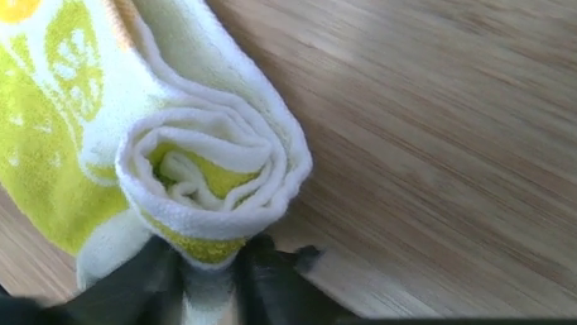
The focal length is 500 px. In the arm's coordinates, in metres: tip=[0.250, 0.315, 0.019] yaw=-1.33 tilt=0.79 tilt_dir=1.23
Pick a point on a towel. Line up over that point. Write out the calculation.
Towel: pixel (83, 67)
Where the gripper would land: (230, 215)
Offset right in the picture: about -0.043 m
Offset up in the picture: about 0.043 m
Picture right, in the arm's axes = (cos(yaw), sin(yaw)) = (cos(-1.33), sin(-1.33)) = (0.238, -0.971)
Picture up, in the arm's axes = (-sin(yaw), cos(yaw)) = (0.971, 0.238)
Move = offset right * picture right + offset up * picture up = -0.043 * (0.238, -0.971) + 0.043 * (0.971, 0.238) = (0.032, 0.052) m
Target = tip + move = (0.250, 0.315) + (0.032, 0.052) = (0.282, 0.367) m
Distance to move = sqrt(0.032^2 + 0.052^2) = 0.061 m
Lined up before moving (within 0.02 m)? 0.061 >= 0.02, so no
